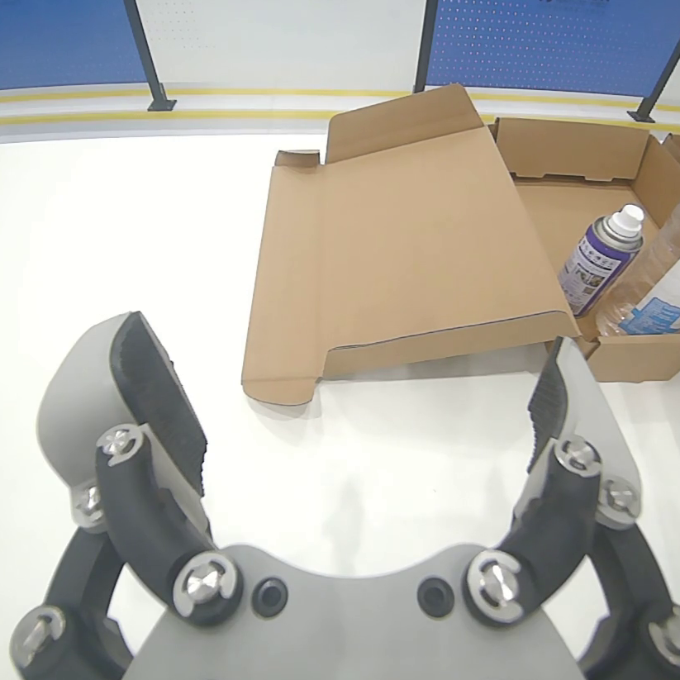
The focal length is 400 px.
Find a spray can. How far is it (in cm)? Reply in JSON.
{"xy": [611, 241], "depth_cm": 31.1}
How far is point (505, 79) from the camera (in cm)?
218.7
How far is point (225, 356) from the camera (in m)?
0.345
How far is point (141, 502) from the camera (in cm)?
7.4
